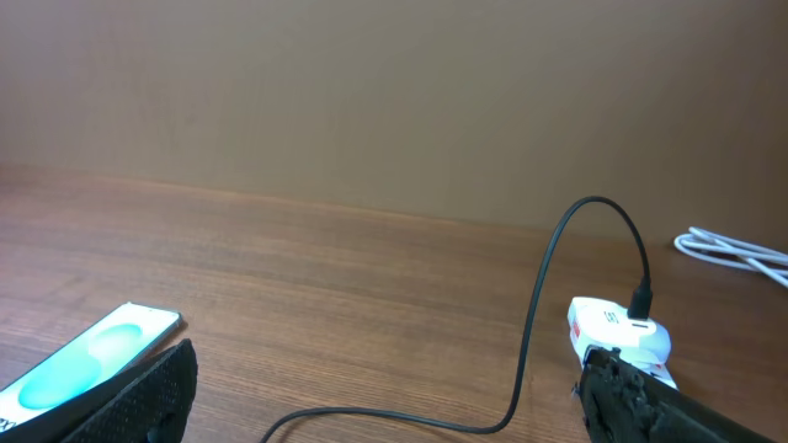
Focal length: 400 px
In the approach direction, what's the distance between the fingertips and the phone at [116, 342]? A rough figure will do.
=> roughly 0.19 m
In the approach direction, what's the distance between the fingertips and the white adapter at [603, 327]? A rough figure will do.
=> roughly 0.19 m
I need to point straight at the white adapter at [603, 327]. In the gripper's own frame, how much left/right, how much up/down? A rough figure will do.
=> right 0.17 m; down 0.14 m
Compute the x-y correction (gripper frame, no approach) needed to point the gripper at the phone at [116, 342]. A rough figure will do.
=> left 0.23 m; down 0.16 m
